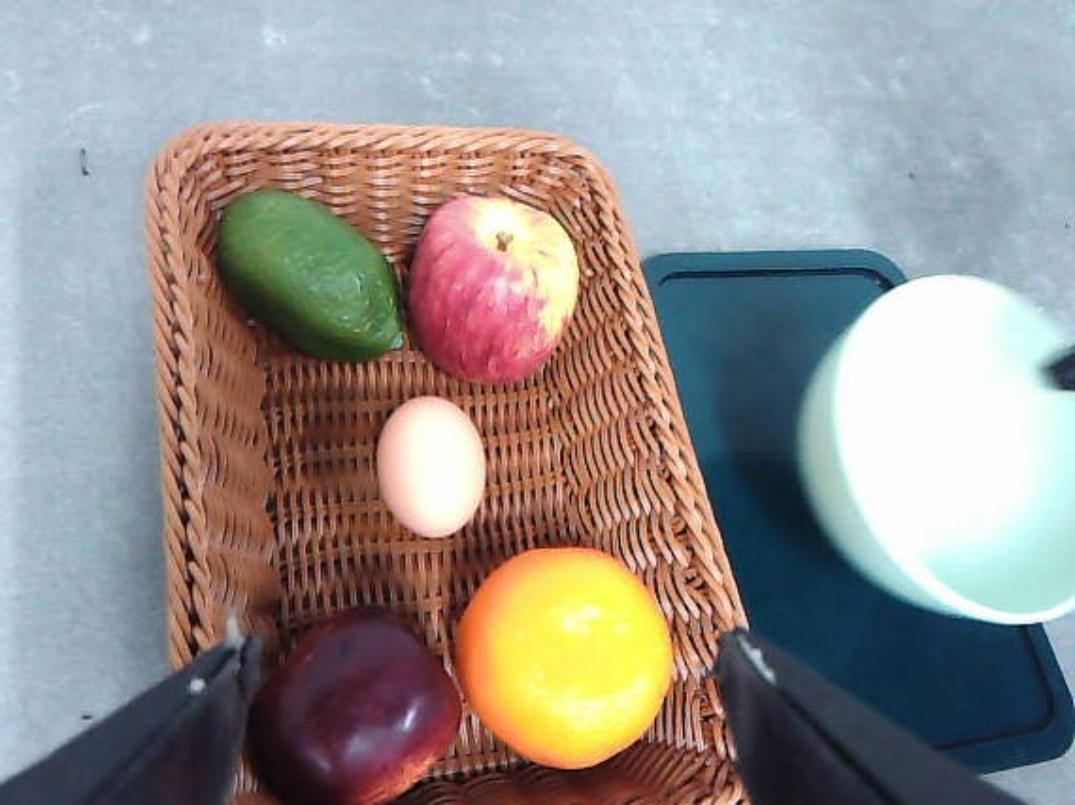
Q: If the image were mistakenly rotated a full 360 degrees, which side of centre would the basket at pixel (285, 538) land on, left or right?
A: left
Q: To look directly at the basket at pixel (285, 538), should a person facing the camera head-on turn right or left?
A: right
Q: Suppose the image is mirrored so that its top and bottom trade places. Is the tray at pixel (749, 319) then on the left or right side?
A: right
Q: If the photo were mistakenly rotated 180 degrees and then flipped left-to-right, which side of centre would the tray at pixel (749, 319) be on, left or right?
A: right
